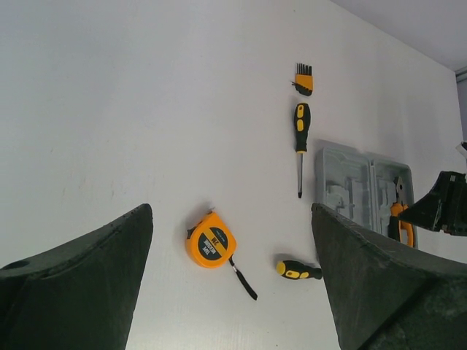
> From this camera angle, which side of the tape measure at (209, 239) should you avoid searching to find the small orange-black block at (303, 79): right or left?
left
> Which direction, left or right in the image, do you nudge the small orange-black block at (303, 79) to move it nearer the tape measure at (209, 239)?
left
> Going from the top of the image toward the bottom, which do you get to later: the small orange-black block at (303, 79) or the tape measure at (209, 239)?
the tape measure
